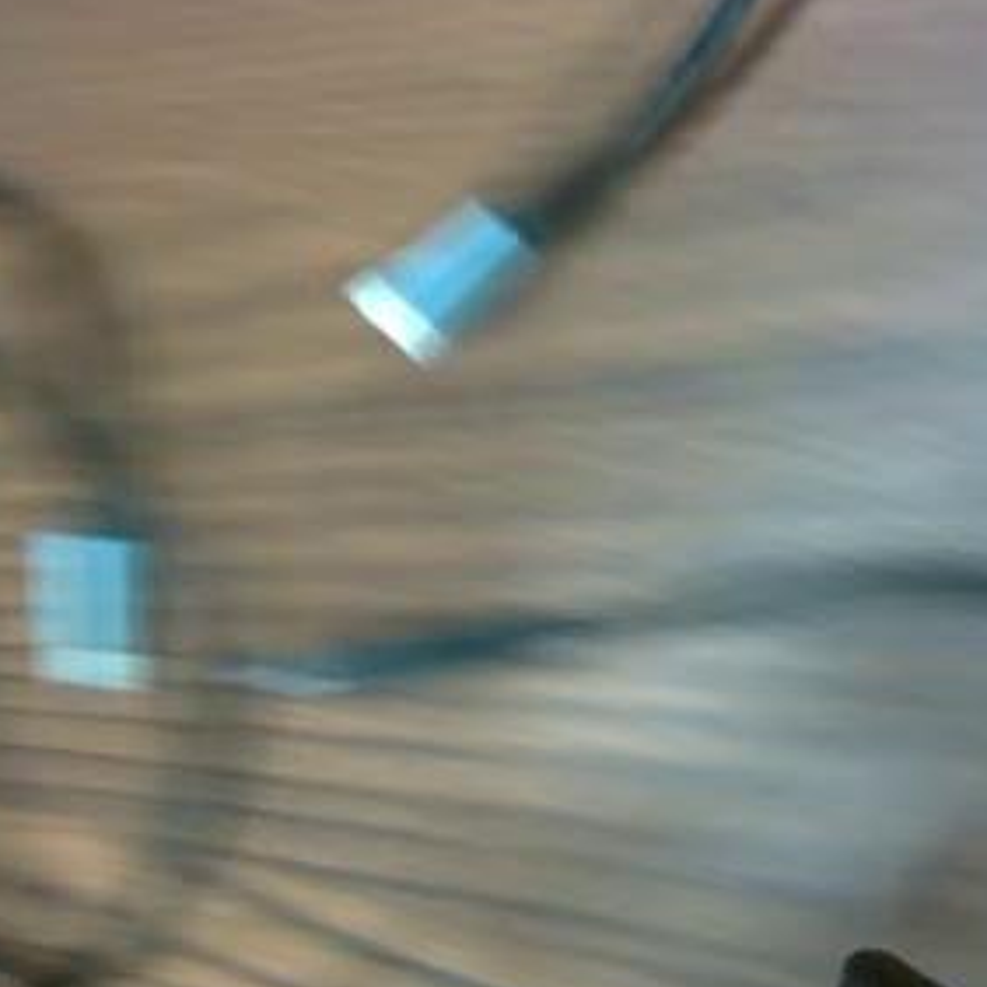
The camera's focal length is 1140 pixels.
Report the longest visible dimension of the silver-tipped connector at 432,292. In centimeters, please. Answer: About 2.7 centimeters
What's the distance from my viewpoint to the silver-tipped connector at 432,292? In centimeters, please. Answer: About 18.7 centimeters
